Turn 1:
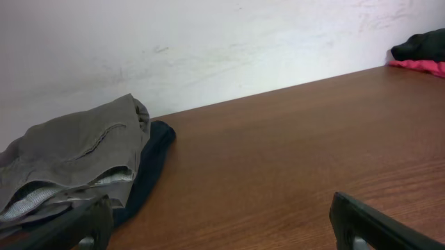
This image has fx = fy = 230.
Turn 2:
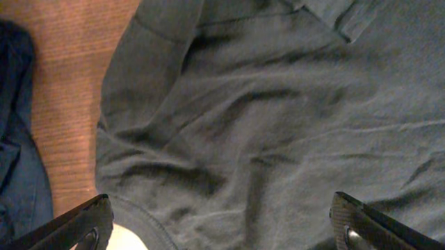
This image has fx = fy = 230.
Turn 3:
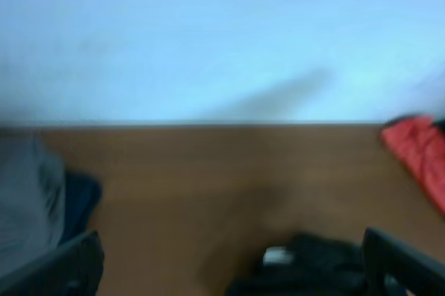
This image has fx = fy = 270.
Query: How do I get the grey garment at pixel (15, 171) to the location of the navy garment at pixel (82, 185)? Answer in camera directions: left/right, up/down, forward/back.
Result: right by 1.3 inches / down by 1.0 inches / forward by 3.1 inches
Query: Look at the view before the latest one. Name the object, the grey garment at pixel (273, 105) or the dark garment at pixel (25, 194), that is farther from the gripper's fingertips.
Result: the dark garment
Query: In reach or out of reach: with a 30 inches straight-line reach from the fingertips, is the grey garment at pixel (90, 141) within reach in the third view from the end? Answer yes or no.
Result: yes
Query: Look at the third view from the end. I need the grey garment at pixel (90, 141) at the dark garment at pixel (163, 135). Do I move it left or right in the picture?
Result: right
